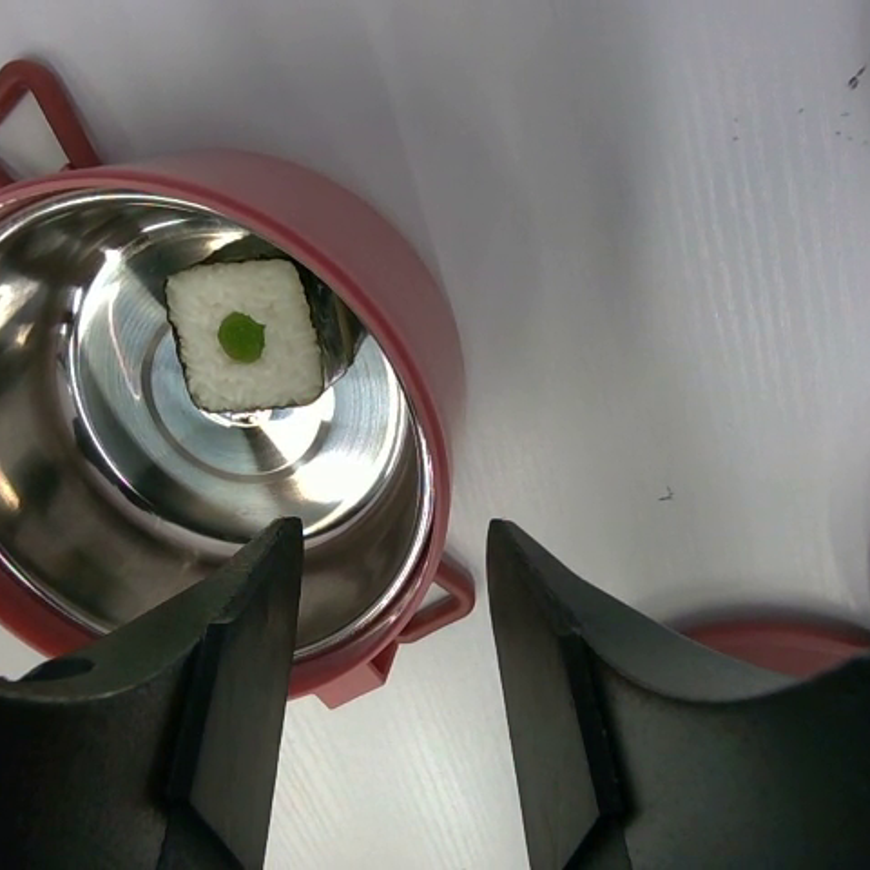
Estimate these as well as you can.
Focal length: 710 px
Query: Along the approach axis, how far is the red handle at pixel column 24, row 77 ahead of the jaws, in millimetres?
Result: Roughly 121 mm.
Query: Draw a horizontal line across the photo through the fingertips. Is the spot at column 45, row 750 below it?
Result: Yes.
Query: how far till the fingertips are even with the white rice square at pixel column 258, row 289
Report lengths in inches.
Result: About 2.8 in.
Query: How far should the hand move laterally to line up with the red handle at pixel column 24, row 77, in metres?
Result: 0.101 m to the left to line up with the red handle at pixel column 24, row 77.
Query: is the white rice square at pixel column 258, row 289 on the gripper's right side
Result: no
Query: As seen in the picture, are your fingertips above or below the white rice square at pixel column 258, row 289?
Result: In the picture, the fingertips are below the white rice square at pixel column 258, row 289.
